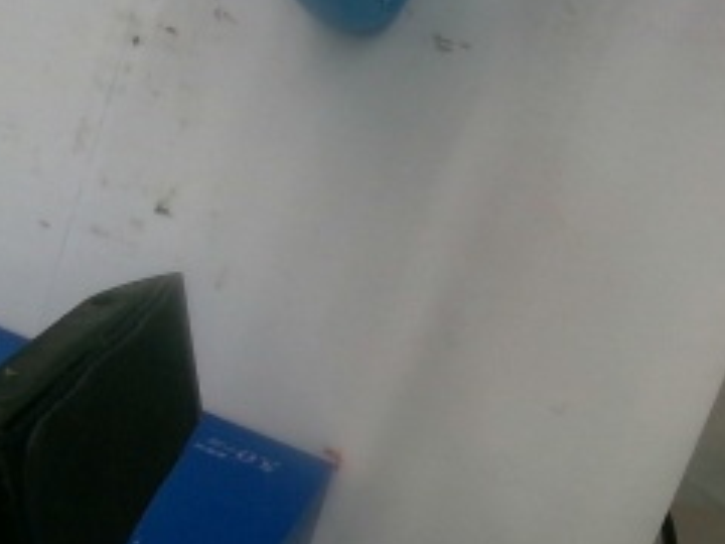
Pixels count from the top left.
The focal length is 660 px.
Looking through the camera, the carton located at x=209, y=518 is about 0.228 meters away.
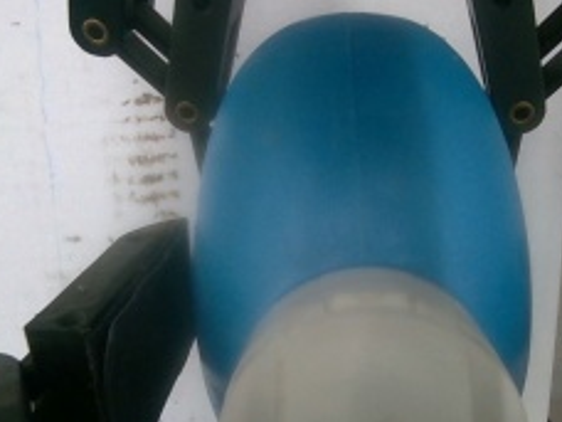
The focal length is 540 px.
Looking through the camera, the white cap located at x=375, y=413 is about 0.041 meters away.
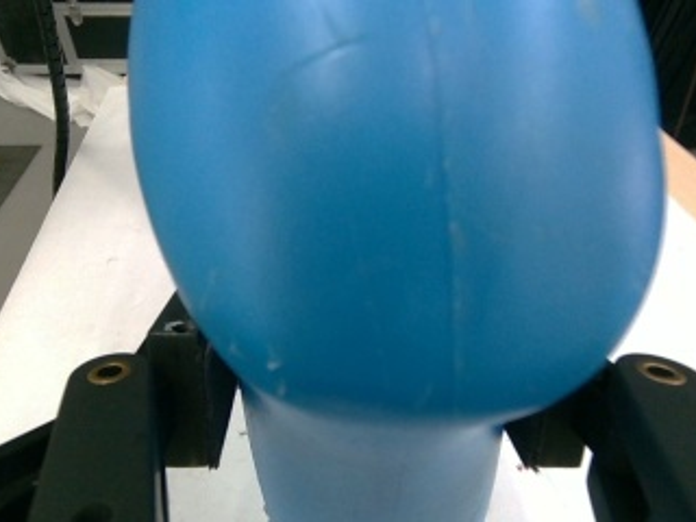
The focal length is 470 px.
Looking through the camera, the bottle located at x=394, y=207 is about 0.045 meters away.
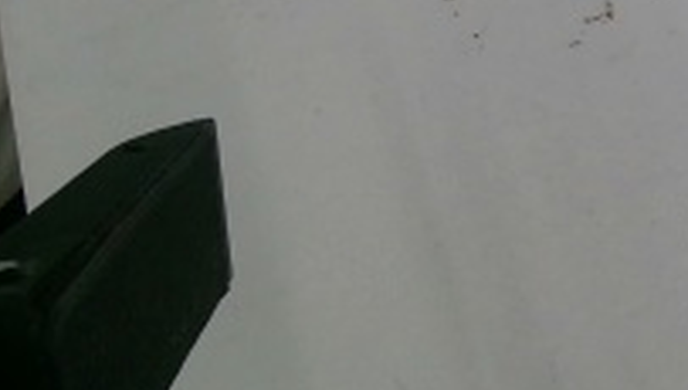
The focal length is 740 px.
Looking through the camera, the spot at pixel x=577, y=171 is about 0.275 meters away.
